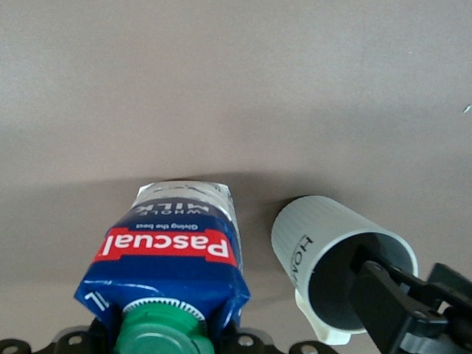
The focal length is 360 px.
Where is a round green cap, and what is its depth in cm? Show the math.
Pixel: (166, 351)
Opposite edges: (115, 344), (211, 344)
Apparent size = 211 - 115 = 96 px
Actual size ≈ 3.3 cm
Distance = focal length · actual size / apparent size = 360 · 3.3 / 96 = 12.4 cm
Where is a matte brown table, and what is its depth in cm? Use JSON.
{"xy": [167, 68], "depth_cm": 29.5}
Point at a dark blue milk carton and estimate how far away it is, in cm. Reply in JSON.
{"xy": [167, 262], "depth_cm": 13.3}
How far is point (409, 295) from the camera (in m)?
0.21
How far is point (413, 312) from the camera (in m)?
0.17
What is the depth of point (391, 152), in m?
0.32
